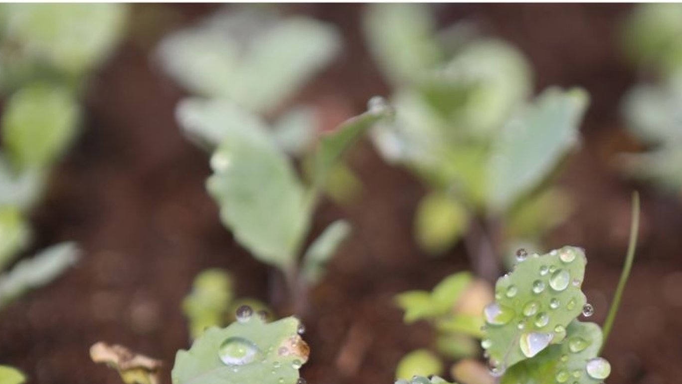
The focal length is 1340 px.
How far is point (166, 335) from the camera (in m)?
0.333
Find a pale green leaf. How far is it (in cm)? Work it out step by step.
Pixel: (249, 57)
Opposite edges: (159, 60), (339, 49)
Size in the image = √((339 - 159)² + (60 - 49)²) = 180 px
Actual size ≈ 5.1 cm
Distance from the camera = focal length · actual size / size in the image = 1340 · 5.1 / 180 = 38.0 cm
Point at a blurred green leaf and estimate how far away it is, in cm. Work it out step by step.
Pixel: (240, 362)
Opposite edges: (172, 382), (304, 342)
Size in the image = √((304 - 172)² + (382 - 342)²) = 138 px
Actual size ≈ 2.7 cm
Distance from the camera = focal length · actual size / size in the image = 1340 · 2.7 / 138 = 26.2 cm
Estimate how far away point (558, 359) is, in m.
0.264
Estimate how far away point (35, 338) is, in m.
0.329
